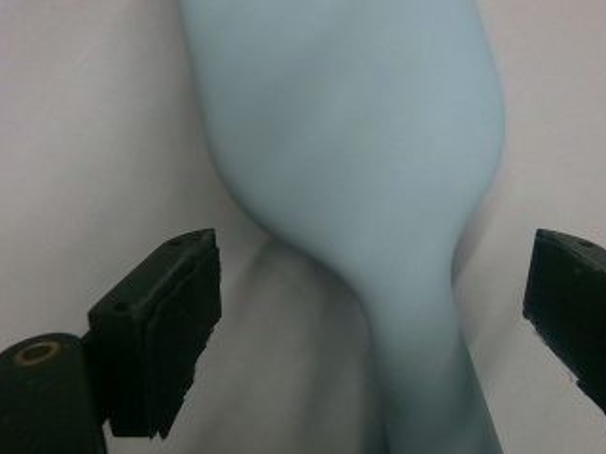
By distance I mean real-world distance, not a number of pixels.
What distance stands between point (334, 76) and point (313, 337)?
69 mm

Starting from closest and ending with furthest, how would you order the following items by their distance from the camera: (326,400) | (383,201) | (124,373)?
(124,373) → (383,201) → (326,400)

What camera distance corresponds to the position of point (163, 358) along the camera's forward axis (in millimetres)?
68

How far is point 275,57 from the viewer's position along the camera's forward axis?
0.289ft

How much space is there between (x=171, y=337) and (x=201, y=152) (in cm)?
7.1

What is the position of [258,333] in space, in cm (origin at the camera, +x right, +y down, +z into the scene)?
(-1.2, 3.0, 11.5)

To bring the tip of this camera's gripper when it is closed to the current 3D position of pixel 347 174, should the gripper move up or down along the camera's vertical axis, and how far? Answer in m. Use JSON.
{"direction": "up", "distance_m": 0.018}

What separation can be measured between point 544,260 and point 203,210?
90 mm

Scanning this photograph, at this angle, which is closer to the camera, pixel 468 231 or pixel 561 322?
pixel 561 322

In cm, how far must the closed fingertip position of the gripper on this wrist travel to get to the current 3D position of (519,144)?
6.4

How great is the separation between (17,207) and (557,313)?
0.141 metres

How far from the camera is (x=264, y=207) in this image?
0.293 feet

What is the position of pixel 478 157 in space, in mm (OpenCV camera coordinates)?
(40, -16, 90)

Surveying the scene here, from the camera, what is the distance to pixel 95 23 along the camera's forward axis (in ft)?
0.453

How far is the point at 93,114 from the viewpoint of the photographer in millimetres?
131

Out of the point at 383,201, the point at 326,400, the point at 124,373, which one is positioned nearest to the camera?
the point at 124,373

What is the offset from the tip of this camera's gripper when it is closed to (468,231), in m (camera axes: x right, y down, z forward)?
(0.031, -0.006, 0.009)

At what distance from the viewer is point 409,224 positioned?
86 millimetres

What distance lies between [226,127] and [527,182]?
0.095 meters

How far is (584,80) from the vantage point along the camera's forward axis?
5.28 inches

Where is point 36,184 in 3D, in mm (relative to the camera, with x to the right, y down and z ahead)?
(-77, -12, 125)

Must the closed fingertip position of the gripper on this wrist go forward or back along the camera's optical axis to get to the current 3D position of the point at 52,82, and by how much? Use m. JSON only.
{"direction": "forward", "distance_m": 0.021}

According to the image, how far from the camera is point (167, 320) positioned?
0.069m

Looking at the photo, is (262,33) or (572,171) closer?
(262,33)

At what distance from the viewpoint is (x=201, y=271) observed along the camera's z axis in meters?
0.081

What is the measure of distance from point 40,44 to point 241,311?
0.106 meters

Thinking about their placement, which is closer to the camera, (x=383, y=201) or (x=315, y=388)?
(x=383, y=201)
